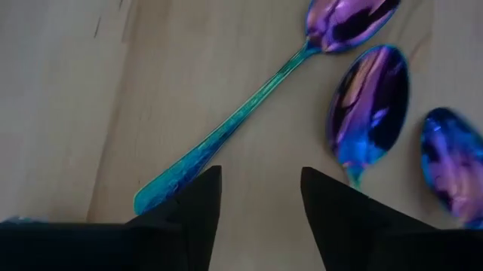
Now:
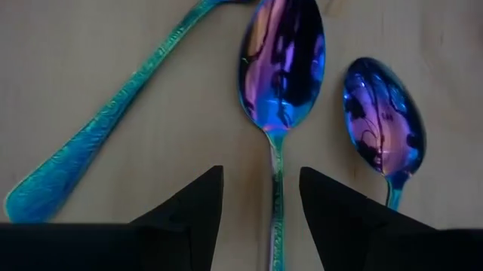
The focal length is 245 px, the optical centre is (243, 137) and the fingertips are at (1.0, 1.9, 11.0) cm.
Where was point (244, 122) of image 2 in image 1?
[326, 157]
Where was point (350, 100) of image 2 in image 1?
[427, 144]
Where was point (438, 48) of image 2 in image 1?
out of view
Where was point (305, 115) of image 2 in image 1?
[383, 155]
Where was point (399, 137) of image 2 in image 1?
[478, 186]
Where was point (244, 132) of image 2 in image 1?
[326, 166]
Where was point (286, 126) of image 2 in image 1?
[364, 164]
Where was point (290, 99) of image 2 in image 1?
[374, 142]
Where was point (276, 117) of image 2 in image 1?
[359, 156]
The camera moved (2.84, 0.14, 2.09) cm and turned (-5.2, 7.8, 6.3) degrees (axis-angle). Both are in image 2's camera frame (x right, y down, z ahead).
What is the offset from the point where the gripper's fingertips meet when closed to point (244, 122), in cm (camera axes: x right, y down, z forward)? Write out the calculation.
Same point in image 1: (326, 157)
Lens distortion: small
Without the rotation = (326, 157) rotated by (5.2, -7.8, -6.3) degrees = (291, 127)
Shift in x = 291 − 244 = 47 px
Pixels from centre = 291 − 243 = 48 px
Depth = (focal length × move right − pixels from centre × move ahead) / shift = (245 × 2.84 − 48 × 2.09) / 47 = (695.8 − 100.32) / 47 = 595.48 / 47 = 12.7 cm
Right of the camera = (x − centre x) × depth / focal length = (244 − 243) × 12.7 / 245 = 0.1 cm
Down from the camera = (y − centre y) × depth / focal length = (122 − 137) × 12.7 / 245 = -0.8 cm
Offset = (right, down, depth) − fingertips = (0.1, -0.8, 12.7) − (1.0, 1.9, 11.0) = (-0.9, -2.7, 1.7) cm
Would closing now pinch that exact spot? no
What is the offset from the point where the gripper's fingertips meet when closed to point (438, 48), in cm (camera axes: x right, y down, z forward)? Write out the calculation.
Same point in image 1: out of view, so can't triangulate
Estimated depth ≈ 14.7 cm
Right of the camera ≈ 11.9 cm
Down from the camera ≈ -5.5 cm
Offset = (right, down, depth) − fingertips = (11.9, -5.5, 14.7) − (1.0, 1.9, 11.0) = (10.9, -7.4, 3.7) cm
Would closing now pinch that exact spot? no
